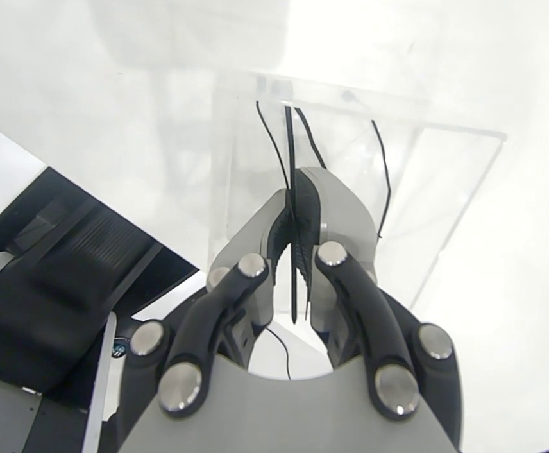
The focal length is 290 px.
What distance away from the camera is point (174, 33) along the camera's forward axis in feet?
0.33

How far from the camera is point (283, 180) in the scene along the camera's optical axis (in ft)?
0.46

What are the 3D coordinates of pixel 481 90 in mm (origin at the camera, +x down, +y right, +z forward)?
(-61, 93, 114)

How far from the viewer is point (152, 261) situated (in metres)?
0.61

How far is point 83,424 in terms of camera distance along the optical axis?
0.52 m

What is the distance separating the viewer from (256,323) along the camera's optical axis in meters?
0.09

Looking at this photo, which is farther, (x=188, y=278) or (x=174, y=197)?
(x=188, y=278)

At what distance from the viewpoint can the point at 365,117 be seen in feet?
0.40

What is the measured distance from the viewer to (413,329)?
0.245 ft

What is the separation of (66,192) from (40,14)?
1.733 ft

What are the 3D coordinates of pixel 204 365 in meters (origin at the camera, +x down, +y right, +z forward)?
(0.028, -0.014, 0.066)

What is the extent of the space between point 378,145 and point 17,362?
23.67 inches

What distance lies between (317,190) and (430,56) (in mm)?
75

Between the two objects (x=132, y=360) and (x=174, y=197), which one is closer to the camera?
(x=132, y=360)

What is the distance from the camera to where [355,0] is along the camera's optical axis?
3.71 inches

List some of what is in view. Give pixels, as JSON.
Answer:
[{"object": "clear plastic box", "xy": [434, 176]}, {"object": "thin black zip tie", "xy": [290, 138]}]

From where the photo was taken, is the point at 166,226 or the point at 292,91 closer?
the point at 292,91

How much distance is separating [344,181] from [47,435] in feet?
1.90
